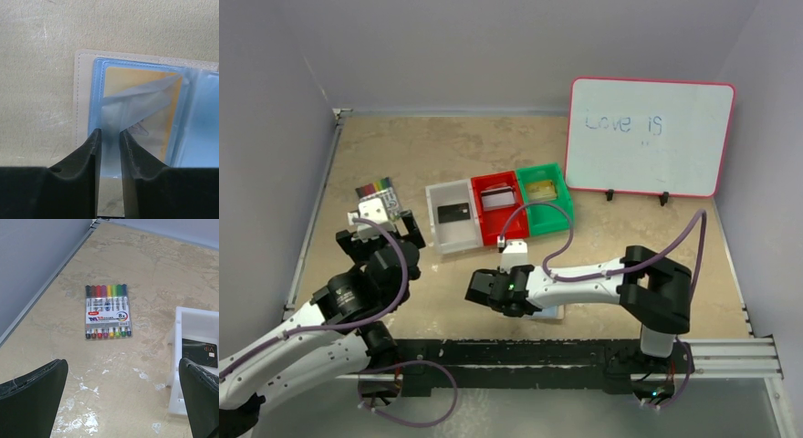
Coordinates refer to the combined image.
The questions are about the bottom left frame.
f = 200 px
What's the z-distance of the black card at pixel (200, 352) from the camera? Use m. Answer in a sentence.
Answer: The black card at pixel (200, 352) has a depth from the camera of 0.398 meters.
how far between the white bin at pixel (205, 311) and the marker pack at pixel (106, 312)
Use m. Answer in a sentence.
Answer: The distance from the white bin at pixel (205, 311) to the marker pack at pixel (106, 312) is 0.203 meters.
distance from camera to the marker pack at pixel (106, 312)? Use m. Answer in a sentence.
Answer: The depth of the marker pack at pixel (106, 312) is 0.430 meters.
Teleop here, how wide is the marker pack at pixel (106, 312) so I can set the jaws? Use m. Answer in a sentence.
Answer: In reality, the marker pack at pixel (106, 312) is 0.095 meters wide.
